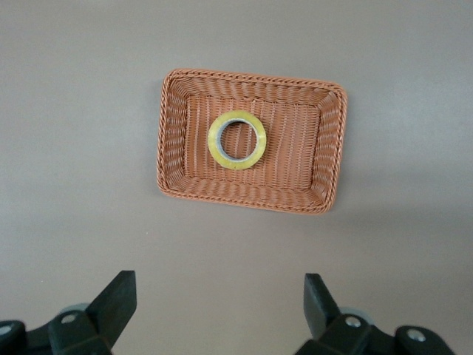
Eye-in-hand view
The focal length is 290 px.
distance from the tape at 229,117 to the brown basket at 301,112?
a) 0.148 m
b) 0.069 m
a
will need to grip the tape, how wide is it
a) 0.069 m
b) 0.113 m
b
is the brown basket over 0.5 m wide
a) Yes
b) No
b
